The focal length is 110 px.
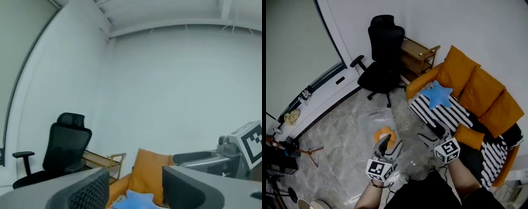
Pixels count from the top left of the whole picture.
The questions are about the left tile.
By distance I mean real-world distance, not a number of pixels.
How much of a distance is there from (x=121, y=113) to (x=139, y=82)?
0.491 m

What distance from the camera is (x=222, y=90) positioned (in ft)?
3.297

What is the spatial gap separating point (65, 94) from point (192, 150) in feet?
5.231

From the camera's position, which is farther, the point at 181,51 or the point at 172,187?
the point at 181,51

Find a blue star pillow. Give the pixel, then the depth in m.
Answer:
[136, 205], 0.567 m

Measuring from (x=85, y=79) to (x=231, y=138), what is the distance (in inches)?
65.03

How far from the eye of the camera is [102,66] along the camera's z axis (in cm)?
180.2

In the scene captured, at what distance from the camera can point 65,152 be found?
0.952 metres

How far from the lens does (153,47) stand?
1.553 m

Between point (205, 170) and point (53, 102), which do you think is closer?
point (205, 170)

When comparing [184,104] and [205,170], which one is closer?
[205,170]

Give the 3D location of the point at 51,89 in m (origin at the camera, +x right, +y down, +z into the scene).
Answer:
(-0.891, -0.188, 1.069)

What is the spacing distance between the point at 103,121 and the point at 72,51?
1.043m

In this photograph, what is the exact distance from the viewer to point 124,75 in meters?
1.593

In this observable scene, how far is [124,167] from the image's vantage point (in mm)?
1180

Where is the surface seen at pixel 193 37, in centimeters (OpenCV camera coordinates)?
(90.7, -103.5, 134.5)

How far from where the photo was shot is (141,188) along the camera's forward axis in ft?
2.723

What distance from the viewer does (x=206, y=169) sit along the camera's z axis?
5.02 inches
